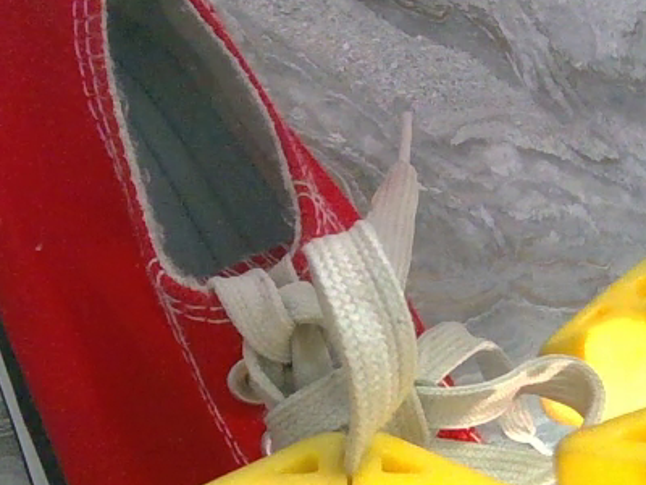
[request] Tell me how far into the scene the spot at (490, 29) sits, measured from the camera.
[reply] 31.0 cm
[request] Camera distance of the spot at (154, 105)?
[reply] 11.9 cm
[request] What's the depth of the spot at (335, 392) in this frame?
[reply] 8.4 cm
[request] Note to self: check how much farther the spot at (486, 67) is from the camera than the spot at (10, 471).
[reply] 16.9 cm
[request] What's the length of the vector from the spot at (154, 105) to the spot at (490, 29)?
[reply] 23.6 cm
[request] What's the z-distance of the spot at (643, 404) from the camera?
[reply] 11.9 cm
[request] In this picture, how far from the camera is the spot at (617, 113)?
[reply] 34.0 cm
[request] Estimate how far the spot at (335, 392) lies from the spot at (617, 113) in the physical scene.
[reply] 31.4 cm
